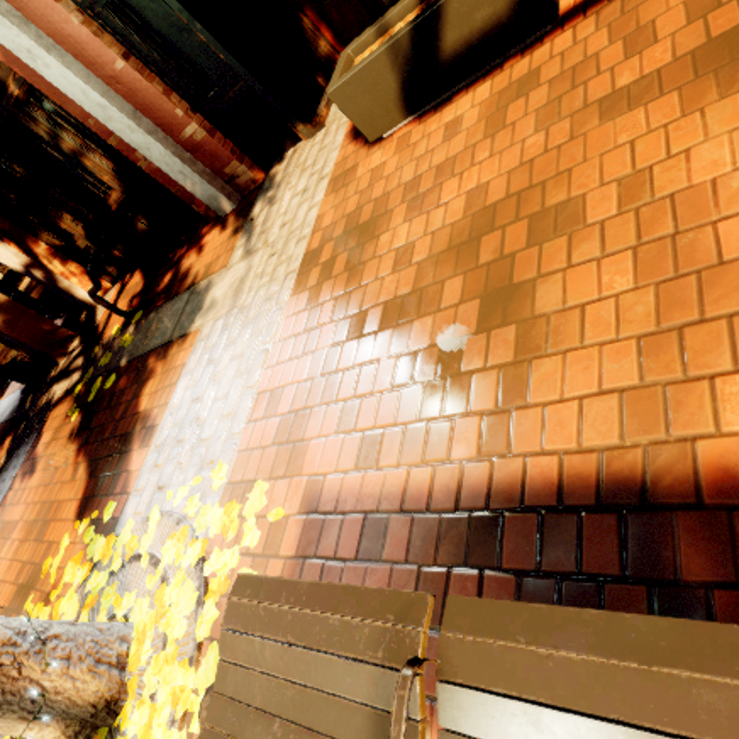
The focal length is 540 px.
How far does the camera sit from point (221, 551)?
2869 mm

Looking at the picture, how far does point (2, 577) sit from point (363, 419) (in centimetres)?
463

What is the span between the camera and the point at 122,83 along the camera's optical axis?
193 inches

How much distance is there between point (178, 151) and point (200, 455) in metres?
3.47

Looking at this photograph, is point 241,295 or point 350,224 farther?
point 241,295

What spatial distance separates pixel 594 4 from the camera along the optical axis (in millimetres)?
3032

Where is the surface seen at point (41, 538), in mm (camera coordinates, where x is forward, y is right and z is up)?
(4881, -3024, -1545)

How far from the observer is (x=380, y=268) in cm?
317

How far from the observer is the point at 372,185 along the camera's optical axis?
381 centimetres

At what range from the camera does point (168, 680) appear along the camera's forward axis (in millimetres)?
2570

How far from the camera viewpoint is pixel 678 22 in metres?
2.49

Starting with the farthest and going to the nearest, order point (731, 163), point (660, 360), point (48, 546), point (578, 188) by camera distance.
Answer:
1. point (48, 546)
2. point (578, 188)
3. point (731, 163)
4. point (660, 360)

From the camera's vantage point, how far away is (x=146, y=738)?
8.12 feet

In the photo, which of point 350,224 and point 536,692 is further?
point 350,224

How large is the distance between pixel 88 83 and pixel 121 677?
486 cm

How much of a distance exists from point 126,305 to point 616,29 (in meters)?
6.30

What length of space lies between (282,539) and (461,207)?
6.36 ft

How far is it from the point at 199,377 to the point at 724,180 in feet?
11.4

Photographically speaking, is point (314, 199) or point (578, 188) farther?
point (314, 199)

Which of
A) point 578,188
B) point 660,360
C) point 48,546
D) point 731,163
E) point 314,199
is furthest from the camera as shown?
point 48,546

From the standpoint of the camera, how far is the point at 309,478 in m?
2.67

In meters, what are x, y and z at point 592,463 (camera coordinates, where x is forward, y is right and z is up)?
(1.75, 0.70, -0.29)

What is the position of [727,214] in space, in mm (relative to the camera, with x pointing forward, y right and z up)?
(1866, 1196, 523)
